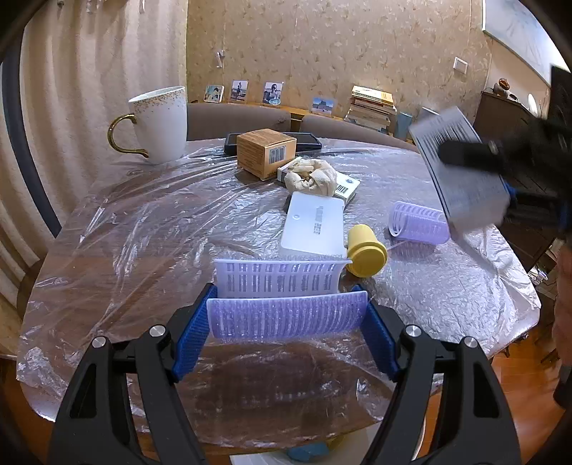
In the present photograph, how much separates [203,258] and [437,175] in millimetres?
188

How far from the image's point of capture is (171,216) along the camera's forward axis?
213mm

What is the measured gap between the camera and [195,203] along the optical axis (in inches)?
9.07

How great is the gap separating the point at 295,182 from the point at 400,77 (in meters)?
1.264

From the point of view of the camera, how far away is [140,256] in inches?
6.78

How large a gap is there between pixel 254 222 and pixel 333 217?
0.078m

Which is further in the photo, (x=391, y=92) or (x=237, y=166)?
(x=391, y=92)

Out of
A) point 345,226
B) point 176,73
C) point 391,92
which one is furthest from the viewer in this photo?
point 176,73

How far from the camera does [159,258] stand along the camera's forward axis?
175 millimetres

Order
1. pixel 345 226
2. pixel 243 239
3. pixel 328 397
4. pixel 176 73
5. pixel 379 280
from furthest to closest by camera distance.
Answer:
pixel 176 73 → pixel 345 226 → pixel 243 239 → pixel 379 280 → pixel 328 397

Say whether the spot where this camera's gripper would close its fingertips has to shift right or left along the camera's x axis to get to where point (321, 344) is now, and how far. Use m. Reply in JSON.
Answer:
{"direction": "right", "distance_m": 0.026}

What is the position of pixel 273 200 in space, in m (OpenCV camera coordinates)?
(-0.012, -0.037, 0.245)

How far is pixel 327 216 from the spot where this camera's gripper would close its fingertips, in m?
0.090

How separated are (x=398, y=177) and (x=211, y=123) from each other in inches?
48.23

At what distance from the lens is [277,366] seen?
123mm

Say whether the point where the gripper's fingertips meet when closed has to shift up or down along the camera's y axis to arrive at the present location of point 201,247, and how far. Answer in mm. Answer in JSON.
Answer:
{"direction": "up", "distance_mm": 22}

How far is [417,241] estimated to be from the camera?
0.679ft

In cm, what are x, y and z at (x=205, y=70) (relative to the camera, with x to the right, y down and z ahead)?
(-59.1, -122.5, 123.6)

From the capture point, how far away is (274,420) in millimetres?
96

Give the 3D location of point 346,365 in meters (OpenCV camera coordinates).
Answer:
(0.043, 0.089, 0.125)

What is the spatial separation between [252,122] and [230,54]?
0.652 m

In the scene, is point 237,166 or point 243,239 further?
point 237,166

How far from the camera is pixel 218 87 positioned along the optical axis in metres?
1.256

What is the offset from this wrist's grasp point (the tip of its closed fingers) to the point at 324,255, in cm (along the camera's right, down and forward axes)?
(3.1, -1.8, 3.3)

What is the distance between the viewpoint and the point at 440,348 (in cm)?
6.0

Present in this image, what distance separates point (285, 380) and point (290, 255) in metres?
0.091

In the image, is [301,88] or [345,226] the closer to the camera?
[345,226]
